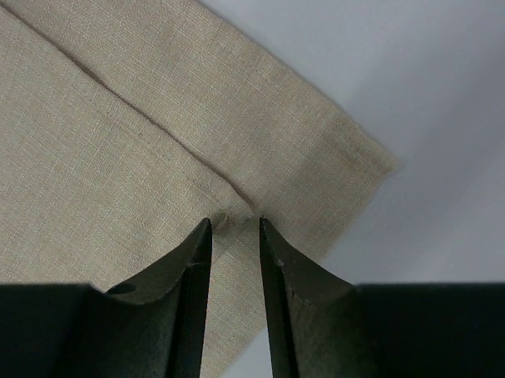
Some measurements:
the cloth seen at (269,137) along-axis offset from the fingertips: 1.0 inches
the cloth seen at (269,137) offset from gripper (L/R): 0.6 inches right
